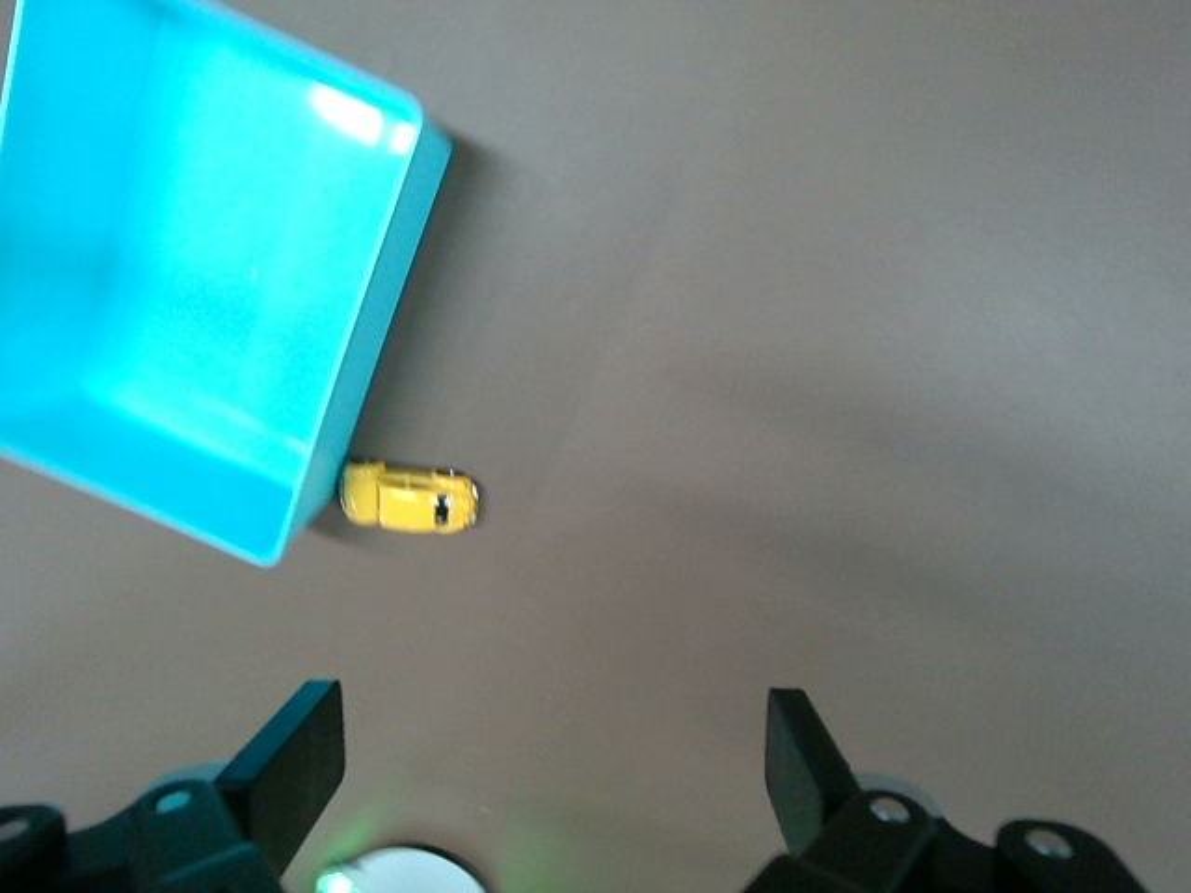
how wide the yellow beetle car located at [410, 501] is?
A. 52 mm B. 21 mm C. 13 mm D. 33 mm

A

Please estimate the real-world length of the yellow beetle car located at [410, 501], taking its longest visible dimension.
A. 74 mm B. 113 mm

B

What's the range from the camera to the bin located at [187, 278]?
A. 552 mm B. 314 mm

A

